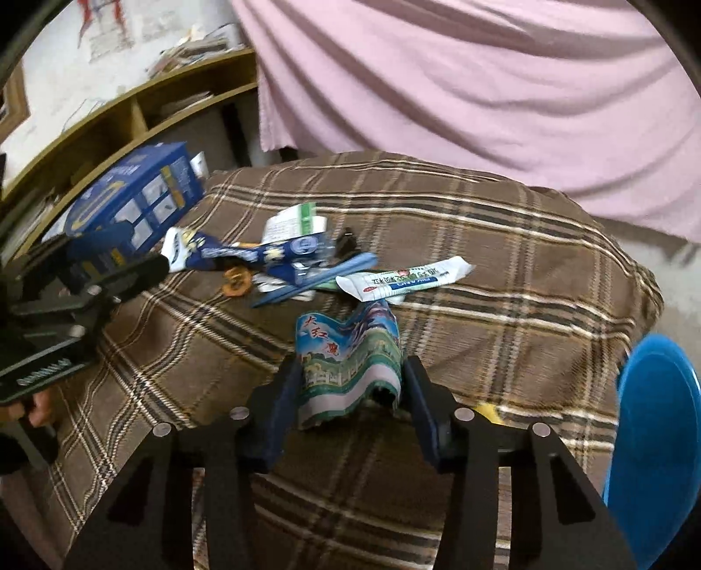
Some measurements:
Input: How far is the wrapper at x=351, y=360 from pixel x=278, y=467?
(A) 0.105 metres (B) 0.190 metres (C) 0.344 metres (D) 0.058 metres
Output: (D) 0.058 metres
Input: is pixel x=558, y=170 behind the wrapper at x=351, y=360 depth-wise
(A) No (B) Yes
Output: (B) Yes
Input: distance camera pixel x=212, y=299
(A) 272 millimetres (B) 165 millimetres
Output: (B) 165 millimetres
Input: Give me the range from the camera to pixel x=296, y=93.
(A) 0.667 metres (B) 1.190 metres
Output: (A) 0.667 metres
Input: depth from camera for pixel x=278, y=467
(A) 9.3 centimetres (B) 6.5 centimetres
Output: (A) 9.3 centimetres
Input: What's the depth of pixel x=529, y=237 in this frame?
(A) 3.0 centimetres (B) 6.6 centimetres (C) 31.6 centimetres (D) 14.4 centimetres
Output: (D) 14.4 centimetres
